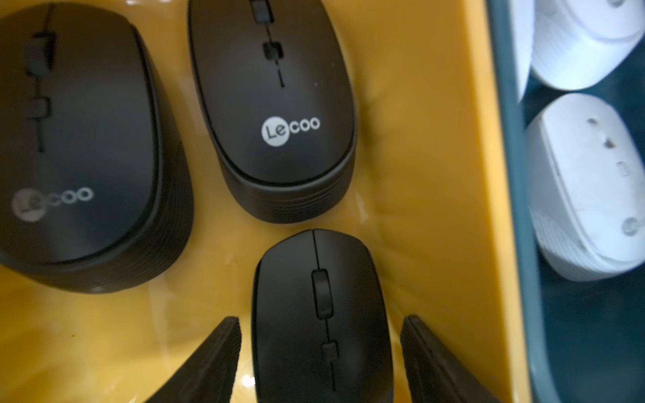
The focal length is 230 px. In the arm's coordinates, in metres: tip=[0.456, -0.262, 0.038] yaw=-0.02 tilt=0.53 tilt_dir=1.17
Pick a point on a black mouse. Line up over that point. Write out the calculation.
Black mouse: pixel (320, 296)
Where the gripper would land: (319, 329)
Gap right in the picture ≈ -0.001 m
Gap up in the picture ≈ 0.016 m
Picture right, in the arm's axes = (cos(yaw), sin(yaw)) = (cos(-0.02), sin(-0.02)) = (1.000, -0.020)
Picture up, in the arm's axes = (-sin(yaw), cos(yaw)) = (0.020, 1.000)
Move = gap right · picture right + gap up · picture up = -0.001 · (1.000, -0.020) + 0.016 · (0.020, 1.000) = (-0.001, 0.016) m
Target = tip + move = (0.456, -0.262) + (-0.001, 0.016) = (0.455, -0.246) m
Distance to move = √((-0.001)² + 0.016²) = 0.016 m
Lined up to begin with (within 0.02 m)? 0.016 < 0.02, so yes
